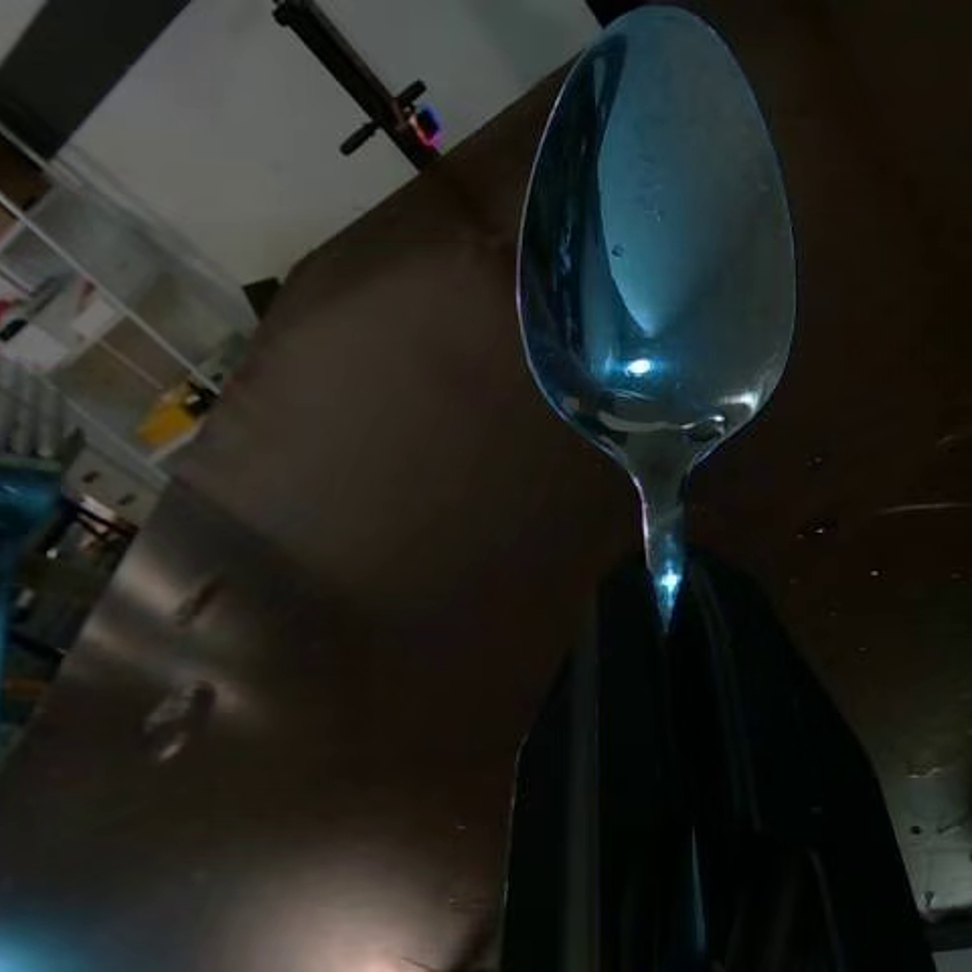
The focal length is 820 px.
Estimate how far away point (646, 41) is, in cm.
12.4
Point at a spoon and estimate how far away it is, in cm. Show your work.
Location: (657, 241)
Edge pixels: (517, 291), (794, 291)
Apparent span = 794 − 517 = 277 px
Real span ≈ 4.3 cm
Distance from the camera = focal length × real span ÷ apparent span = 820 × 4.3 ÷ 277 = 12.7 cm
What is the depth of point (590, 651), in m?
0.086
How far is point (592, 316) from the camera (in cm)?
12.5
